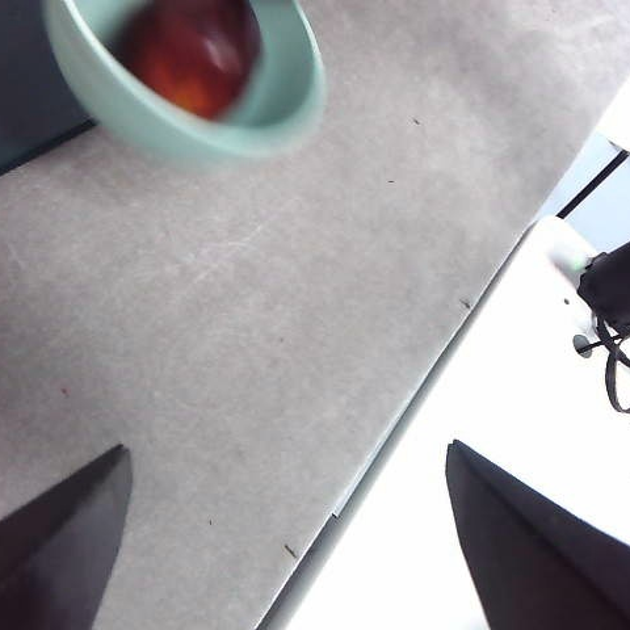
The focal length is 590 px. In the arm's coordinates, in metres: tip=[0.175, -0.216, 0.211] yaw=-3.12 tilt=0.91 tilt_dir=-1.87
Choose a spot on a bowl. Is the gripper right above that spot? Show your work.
Bowl: at (190, 79)
Going straight down, the gripper lands at: (142, 560)
Error right in the picture ~ -0.014 m, ignoring height (the point only appears right of the landing spot because of the viewpoint)
Error up in the picture ~ 0.215 m
Picture right, in the arm's axes = (cos(yaw), sin(yaw)) = (cos(-3.12), sin(-3.12)) = (-1.000, -0.022)
Picture up, in the arm's axes = (-sin(yaw), cos(yaw)) = (0.022, -1.000)
Move = error right * picture right + error up * picture up = -0.014 * (-1.000, -0.022) + 0.215 * (0.022, -1.000) = (0.019, -0.215) m
Goal = tip + move = (0.175, -0.216) + (0.019, -0.215) = (0.194, -0.431) m
Length of the move = sqrt(0.019**2 + (-0.215)**2) = 0.216 m
Lined up (within 0.02 m)? 0.216 >= 0.02, so no
